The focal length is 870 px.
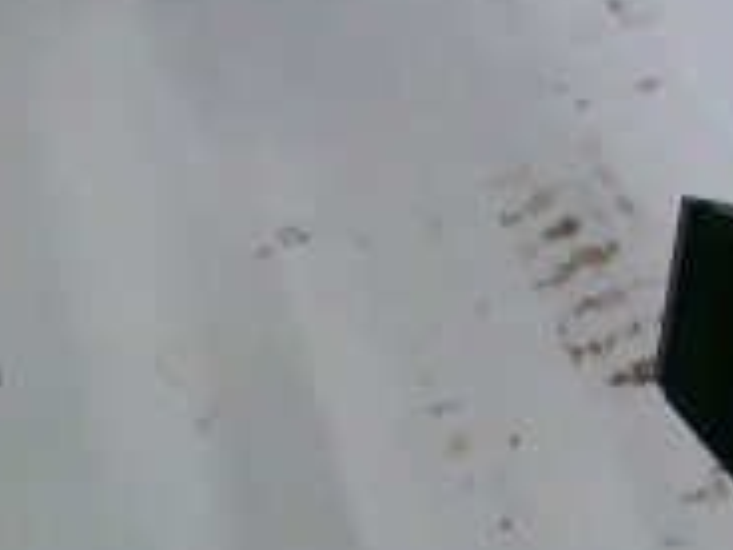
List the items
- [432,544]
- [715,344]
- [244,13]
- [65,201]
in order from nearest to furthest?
[715,344], [432,544], [65,201], [244,13]

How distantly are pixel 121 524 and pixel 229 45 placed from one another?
6.02 inches

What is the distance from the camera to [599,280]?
26.6cm

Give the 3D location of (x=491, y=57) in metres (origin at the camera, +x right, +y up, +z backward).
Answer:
(0.040, 0.072, -0.289)

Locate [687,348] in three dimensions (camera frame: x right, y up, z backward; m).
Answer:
(0.038, -0.009, -0.113)

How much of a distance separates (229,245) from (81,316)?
48 mm

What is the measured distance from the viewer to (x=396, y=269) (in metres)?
0.261

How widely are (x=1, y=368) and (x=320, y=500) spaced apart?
0.097 metres

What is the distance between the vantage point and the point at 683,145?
284 millimetres

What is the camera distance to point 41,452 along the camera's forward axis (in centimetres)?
23.3

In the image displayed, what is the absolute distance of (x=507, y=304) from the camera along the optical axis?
0.856 feet

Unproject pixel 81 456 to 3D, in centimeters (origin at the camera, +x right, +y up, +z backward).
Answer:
(-7.8, -5.0, -23.4)

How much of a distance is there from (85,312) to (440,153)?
119mm

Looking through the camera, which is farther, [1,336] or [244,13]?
[244,13]

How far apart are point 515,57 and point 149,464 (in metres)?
0.172

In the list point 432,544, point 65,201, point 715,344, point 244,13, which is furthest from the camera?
point 244,13

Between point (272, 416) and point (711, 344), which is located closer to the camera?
point (711, 344)

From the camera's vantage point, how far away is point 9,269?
0.249m

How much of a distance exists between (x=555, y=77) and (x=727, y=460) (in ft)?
0.671

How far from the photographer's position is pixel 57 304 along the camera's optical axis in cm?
24.7

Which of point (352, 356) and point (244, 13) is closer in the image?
point (352, 356)

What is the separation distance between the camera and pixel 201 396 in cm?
24.3

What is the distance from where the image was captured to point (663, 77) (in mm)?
292
